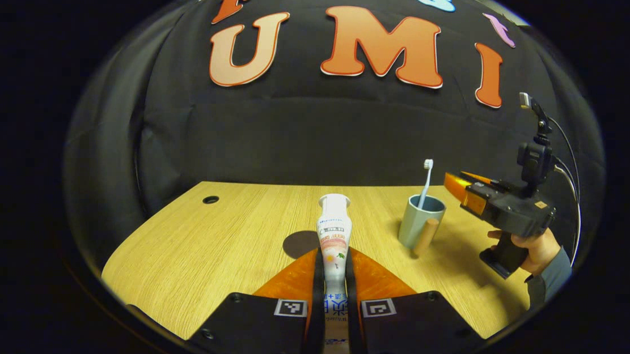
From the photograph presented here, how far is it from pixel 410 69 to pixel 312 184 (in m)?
0.575

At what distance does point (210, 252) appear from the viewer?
0.308 metres

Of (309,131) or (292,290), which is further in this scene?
(309,131)

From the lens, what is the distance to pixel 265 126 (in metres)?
0.564

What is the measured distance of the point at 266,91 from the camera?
50.8 centimetres

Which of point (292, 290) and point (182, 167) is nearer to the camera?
point (292, 290)

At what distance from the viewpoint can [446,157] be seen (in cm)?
56.4

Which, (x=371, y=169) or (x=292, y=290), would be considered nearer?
(x=292, y=290)

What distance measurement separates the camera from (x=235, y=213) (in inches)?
18.21

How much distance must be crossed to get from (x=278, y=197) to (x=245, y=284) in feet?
1.132

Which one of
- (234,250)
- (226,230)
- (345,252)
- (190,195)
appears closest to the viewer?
(345,252)

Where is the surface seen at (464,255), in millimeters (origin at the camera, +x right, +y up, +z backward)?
(317, -197, -254)

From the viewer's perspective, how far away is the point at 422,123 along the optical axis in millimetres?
509

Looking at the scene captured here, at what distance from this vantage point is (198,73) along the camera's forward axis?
1.555 ft

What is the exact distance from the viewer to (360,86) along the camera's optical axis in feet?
1.591

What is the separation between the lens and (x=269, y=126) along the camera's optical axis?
562 millimetres

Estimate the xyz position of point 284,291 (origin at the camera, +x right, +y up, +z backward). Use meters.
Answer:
(-0.017, -0.066, -0.074)

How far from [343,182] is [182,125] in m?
0.696

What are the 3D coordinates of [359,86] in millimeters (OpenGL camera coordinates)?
(132, 318, -485)

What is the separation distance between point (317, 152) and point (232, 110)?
1.138 ft

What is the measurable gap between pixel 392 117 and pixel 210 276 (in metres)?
0.680

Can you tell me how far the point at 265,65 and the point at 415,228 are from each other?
0.656 meters

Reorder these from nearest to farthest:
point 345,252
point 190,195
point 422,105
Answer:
point 345,252
point 422,105
point 190,195
